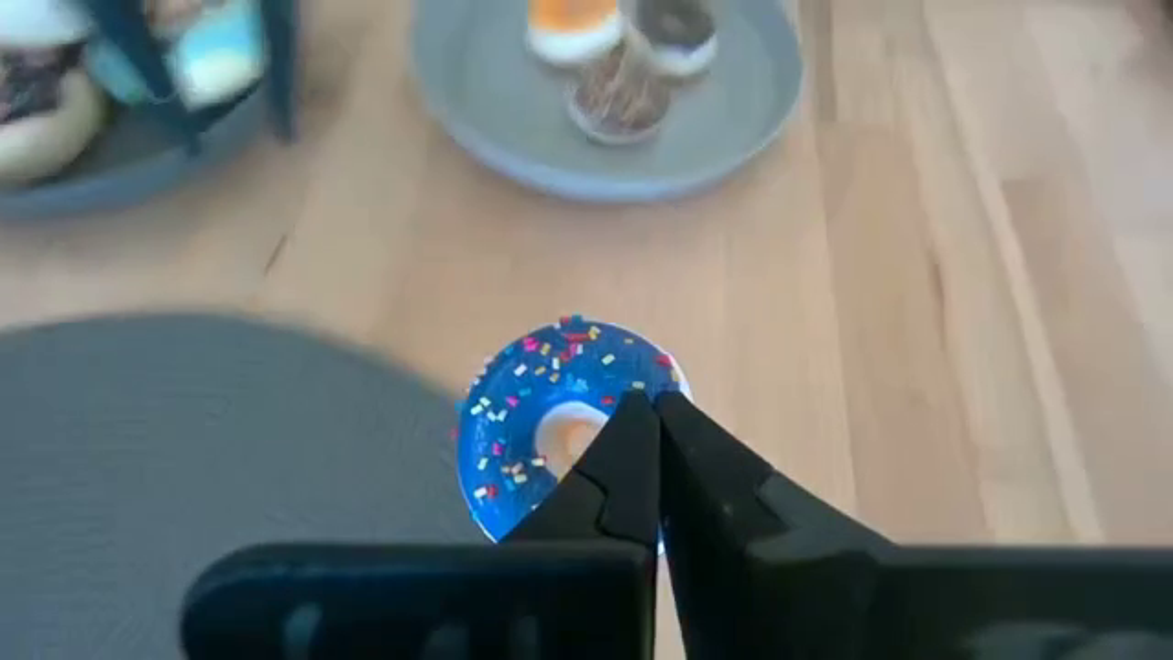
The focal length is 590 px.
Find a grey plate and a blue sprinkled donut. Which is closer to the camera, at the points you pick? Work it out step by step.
Grey plate: at (136, 164), depth: about 24.0 cm
Blue sprinkled donut: at (580, 360), depth: about 11.7 cm
Comparison: 11.7 < 24.0
Closer to the camera: blue sprinkled donut
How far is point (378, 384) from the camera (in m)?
0.217
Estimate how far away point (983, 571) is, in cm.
3.4
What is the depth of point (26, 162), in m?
0.227
